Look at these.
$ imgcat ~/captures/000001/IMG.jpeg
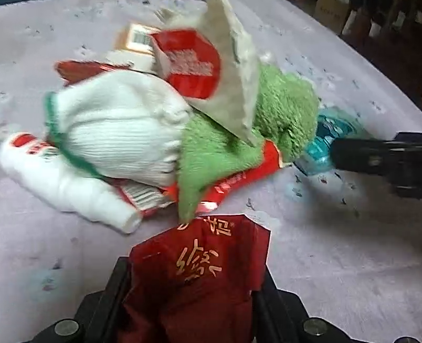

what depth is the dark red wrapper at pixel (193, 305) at 9.2 cm
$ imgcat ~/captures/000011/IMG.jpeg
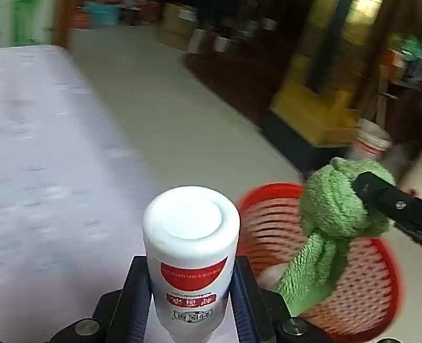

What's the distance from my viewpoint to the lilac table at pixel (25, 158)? 33.8 cm
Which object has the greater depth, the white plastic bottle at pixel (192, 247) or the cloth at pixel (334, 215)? the cloth
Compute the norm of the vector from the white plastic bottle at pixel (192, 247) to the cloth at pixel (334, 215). 13.6 cm
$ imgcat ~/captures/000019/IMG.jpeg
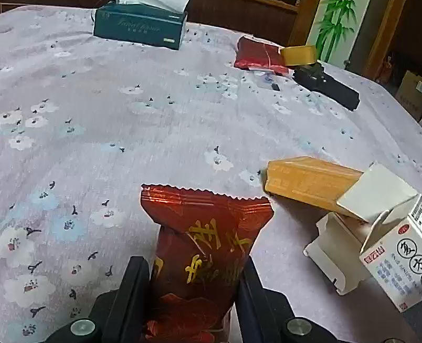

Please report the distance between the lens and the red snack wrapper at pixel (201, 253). 10.3 cm
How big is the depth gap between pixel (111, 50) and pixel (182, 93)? 6.9 cm
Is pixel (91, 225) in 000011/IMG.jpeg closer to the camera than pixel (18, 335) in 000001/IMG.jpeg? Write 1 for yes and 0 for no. 0
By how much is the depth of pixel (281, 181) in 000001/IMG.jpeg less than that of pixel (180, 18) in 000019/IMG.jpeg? 25.3 cm
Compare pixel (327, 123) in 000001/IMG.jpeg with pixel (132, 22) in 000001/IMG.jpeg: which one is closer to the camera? pixel (327, 123) in 000001/IMG.jpeg
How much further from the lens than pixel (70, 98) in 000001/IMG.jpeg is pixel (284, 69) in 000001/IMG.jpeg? 23.0 cm
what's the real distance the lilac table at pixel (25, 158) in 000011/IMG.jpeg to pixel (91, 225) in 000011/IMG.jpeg 13.4 cm
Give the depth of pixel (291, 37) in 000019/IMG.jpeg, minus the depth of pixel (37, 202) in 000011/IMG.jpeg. 55.7 cm
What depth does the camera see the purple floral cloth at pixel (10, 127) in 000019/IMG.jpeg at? 24.6 cm
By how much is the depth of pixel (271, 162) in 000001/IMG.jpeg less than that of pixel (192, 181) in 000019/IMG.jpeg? 7.0 cm
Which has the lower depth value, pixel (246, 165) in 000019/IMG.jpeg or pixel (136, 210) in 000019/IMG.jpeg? pixel (136, 210) in 000019/IMG.jpeg
